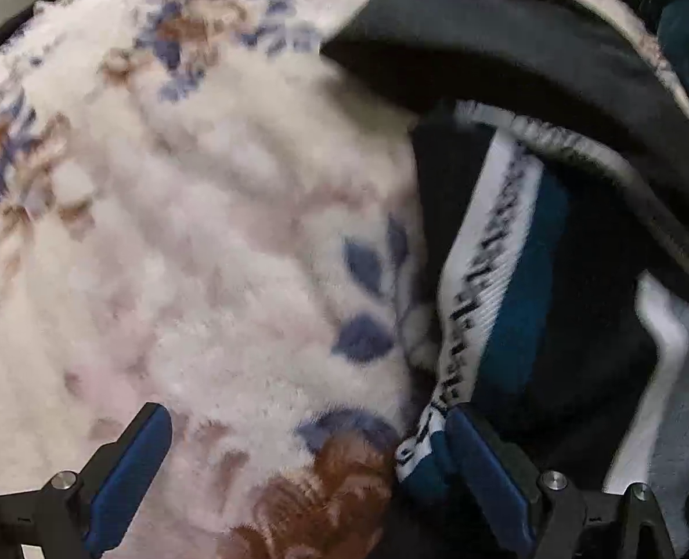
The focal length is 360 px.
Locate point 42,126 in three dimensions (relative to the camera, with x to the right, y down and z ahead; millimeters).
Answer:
(-228, -126, 182)

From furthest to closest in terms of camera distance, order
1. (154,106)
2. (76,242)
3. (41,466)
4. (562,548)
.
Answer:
(154,106), (76,242), (41,466), (562,548)

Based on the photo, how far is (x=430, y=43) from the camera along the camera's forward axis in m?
0.158

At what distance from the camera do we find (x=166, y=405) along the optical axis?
12.6 cm

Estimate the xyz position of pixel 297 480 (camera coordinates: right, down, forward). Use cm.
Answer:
(-1.7, 7.7, 12.0)

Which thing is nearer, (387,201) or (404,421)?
(404,421)

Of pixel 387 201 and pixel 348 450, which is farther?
pixel 387 201

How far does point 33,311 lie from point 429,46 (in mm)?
255

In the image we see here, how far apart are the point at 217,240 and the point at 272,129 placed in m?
0.072

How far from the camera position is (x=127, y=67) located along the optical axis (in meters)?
0.202

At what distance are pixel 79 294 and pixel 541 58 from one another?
0.273 m

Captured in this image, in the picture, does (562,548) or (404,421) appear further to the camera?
(404,421)

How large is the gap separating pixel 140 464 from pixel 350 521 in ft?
0.271

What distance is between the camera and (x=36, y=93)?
19.9 centimetres

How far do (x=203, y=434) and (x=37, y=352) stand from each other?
10.4 cm

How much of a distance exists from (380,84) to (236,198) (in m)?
0.109

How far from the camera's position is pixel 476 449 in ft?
0.302

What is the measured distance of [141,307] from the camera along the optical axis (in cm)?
14.1

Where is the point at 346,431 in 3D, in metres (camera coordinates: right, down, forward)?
(0.002, 0.058, 0.129)

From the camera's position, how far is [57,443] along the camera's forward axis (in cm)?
11.3

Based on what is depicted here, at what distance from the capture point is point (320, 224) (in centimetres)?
16.0

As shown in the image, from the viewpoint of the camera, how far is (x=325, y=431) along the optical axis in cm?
12.8

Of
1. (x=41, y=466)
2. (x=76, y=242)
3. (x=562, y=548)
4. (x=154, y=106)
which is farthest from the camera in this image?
(x=154, y=106)
